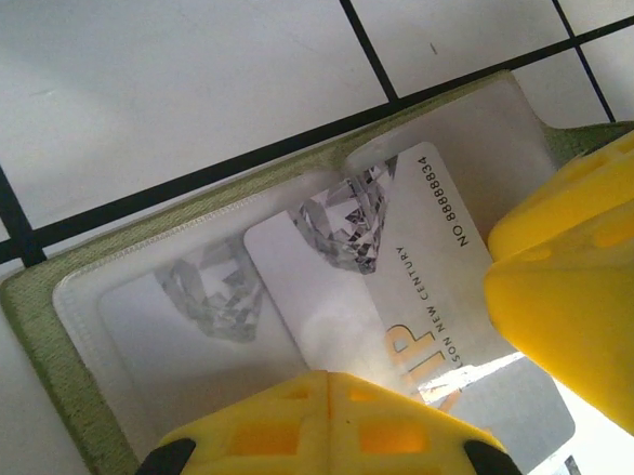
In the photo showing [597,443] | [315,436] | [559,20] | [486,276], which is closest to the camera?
[315,436]

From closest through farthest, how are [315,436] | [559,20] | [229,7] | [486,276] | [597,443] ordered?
[315,436], [486,276], [229,7], [597,443], [559,20]

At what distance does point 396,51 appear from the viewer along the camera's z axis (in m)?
0.13

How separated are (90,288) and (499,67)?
5.67 inches

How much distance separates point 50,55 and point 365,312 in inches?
3.48

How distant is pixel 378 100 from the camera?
4.87 inches

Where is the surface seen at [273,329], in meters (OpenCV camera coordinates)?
(-0.009, 0.020, 0.091)

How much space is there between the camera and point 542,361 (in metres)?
0.08

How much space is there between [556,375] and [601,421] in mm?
80

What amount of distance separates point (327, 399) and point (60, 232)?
6.2 cm

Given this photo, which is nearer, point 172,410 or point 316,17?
point 172,410

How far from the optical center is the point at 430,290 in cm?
10.5

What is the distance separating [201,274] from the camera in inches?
3.44

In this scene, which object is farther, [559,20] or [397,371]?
[559,20]

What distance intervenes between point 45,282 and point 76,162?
1.00 inches

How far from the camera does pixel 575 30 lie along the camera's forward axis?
17.2 cm

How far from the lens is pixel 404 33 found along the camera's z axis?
133 millimetres

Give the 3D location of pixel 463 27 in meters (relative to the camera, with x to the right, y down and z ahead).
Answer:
(0.050, -0.071, 0.145)

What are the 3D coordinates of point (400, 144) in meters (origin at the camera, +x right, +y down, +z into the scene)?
(0.022, -0.024, 0.112)

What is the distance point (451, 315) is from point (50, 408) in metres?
0.09

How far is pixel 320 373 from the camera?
89 mm

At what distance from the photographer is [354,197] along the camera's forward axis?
0.10 metres

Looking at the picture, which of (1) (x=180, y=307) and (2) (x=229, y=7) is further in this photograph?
(2) (x=229, y=7)
